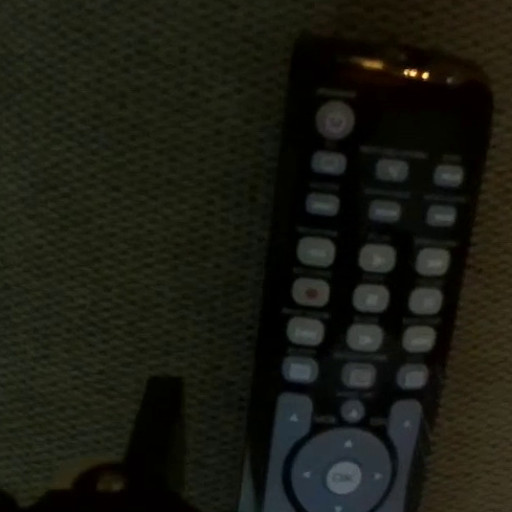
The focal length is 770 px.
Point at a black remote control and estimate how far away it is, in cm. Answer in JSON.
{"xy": [387, 116], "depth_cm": 17.1}
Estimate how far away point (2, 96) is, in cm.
21.3
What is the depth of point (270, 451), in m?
0.189
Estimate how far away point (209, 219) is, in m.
0.202
